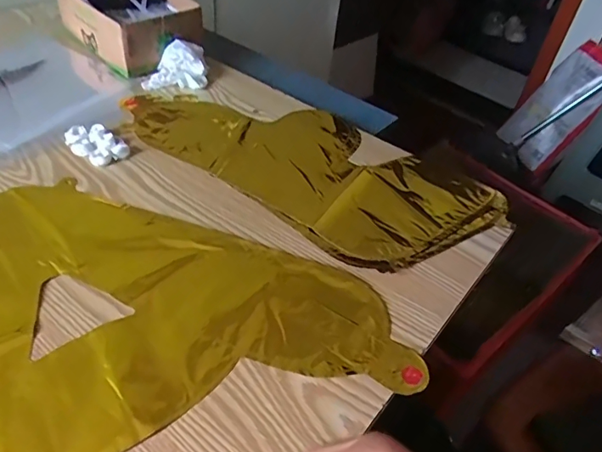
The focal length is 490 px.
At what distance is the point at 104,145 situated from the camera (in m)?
0.52

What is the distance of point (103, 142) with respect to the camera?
0.53 metres

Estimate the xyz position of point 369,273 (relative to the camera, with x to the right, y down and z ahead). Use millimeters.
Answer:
(60, 41, 424)

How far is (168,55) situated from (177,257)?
1.163ft

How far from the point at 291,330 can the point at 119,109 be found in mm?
377

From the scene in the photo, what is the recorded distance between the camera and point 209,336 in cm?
36.7

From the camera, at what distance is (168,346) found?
1.173 ft

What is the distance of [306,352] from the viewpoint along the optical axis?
0.36 meters

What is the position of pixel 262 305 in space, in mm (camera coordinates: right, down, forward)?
(-31, 64, 394)

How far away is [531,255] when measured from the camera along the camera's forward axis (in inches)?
41.80

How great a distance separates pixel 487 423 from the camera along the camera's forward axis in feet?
2.33

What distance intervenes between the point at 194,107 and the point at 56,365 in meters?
0.37

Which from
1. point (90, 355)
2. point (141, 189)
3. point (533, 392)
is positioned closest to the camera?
point (90, 355)

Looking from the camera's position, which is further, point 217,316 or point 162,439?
point 217,316

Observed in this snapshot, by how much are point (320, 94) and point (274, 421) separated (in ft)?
1.75

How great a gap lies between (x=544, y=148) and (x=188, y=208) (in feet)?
6.35

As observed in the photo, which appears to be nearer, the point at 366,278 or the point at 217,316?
the point at 217,316

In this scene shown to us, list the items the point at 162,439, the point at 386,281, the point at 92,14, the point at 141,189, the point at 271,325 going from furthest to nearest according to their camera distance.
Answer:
1. the point at 92,14
2. the point at 141,189
3. the point at 386,281
4. the point at 271,325
5. the point at 162,439

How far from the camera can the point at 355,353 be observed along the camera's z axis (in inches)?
14.40

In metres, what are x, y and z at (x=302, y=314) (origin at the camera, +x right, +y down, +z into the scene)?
(0.001, 0.071, 0.390)

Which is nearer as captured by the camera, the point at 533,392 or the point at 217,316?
the point at 217,316

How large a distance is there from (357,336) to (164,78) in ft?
1.47

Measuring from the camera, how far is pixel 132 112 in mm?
594
